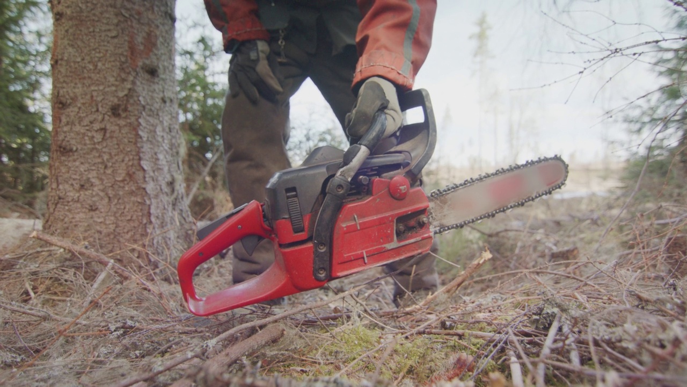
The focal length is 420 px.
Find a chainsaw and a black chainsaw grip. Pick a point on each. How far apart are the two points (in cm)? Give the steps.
Chainsaw: pixel (356, 210), depth ~ 72.5 cm
Black chainsaw grip: pixel (328, 227), depth ~ 71.4 cm
Difference in the image plane ~ 5.5 cm
Depth difference = 72.5 - 71.4 = 1.1 cm
Straight-line distance = sqrt(difference in the image plane**2 + depth difference**2) = sqrt(5.5**2 + 1.1**2) = 5.6 cm
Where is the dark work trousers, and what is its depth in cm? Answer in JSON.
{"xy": [269, 149], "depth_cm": 98.3}
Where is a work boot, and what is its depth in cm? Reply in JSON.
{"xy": [414, 277], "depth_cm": 94.4}
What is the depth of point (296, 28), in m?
0.988
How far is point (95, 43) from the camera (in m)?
0.984
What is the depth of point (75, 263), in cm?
90.5
